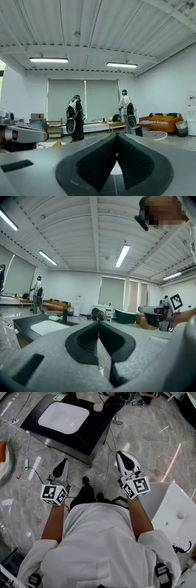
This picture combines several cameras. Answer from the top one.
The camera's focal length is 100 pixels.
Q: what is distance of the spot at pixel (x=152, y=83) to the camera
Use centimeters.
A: About 394.9 cm.
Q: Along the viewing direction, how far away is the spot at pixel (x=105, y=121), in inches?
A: Around 190.9 in.
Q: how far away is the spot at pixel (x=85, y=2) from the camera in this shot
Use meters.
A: Estimated at 1.270 m.
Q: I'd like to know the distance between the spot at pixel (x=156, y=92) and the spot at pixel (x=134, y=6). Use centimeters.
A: Roughly 351.1 cm.
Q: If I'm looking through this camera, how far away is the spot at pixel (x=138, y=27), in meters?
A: I'd say 1.810 m.
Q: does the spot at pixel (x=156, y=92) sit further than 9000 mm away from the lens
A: No
